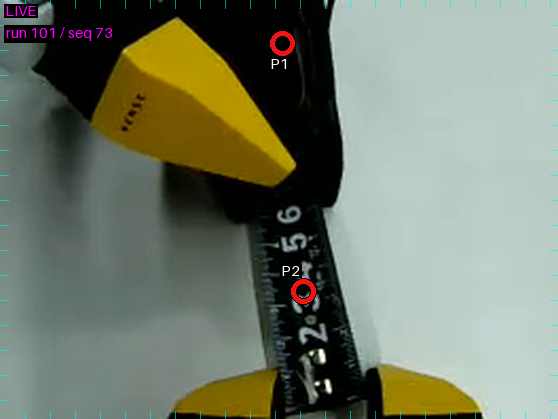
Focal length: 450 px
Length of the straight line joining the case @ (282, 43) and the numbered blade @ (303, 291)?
Around 73 millimetres, point to point.
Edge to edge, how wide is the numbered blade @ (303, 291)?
roughly 20 millimetres
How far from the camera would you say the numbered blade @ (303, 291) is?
About 124 millimetres from the camera.
